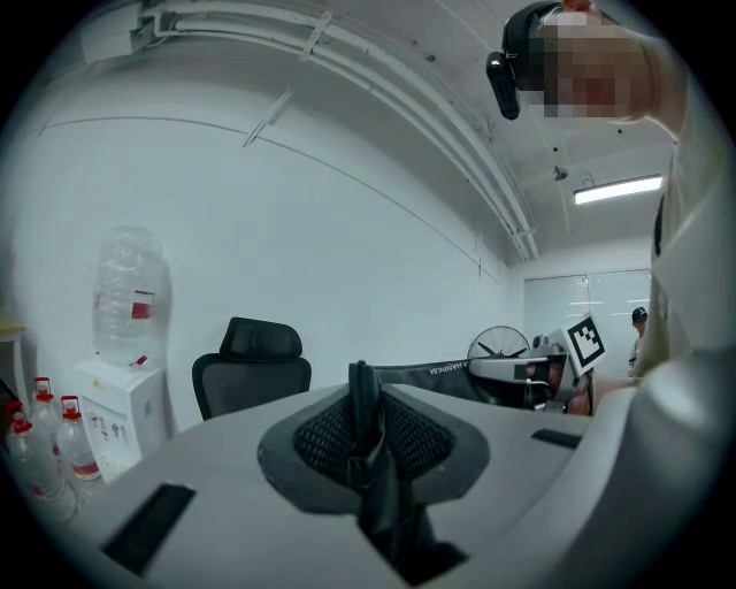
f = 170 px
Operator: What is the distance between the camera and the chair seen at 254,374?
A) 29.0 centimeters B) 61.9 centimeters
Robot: B) 61.9 centimeters
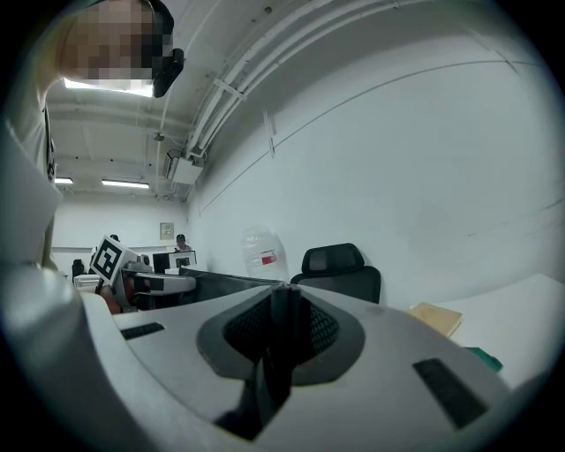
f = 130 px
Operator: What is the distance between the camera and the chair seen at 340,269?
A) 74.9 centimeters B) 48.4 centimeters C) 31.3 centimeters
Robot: A) 74.9 centimeters
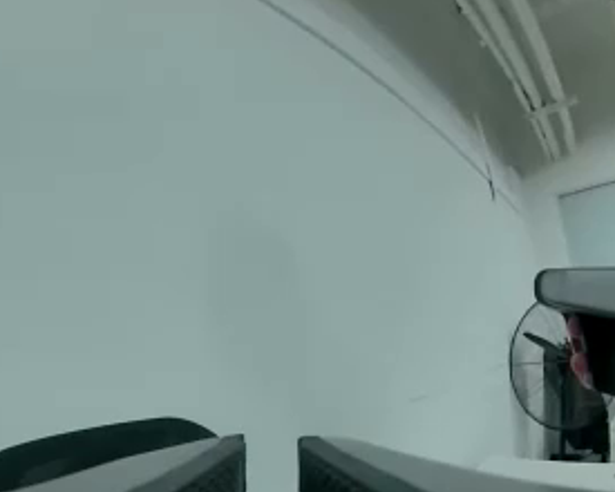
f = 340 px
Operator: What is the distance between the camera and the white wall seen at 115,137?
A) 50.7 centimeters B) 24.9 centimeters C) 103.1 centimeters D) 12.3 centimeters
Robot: A) 50.7 centimeters
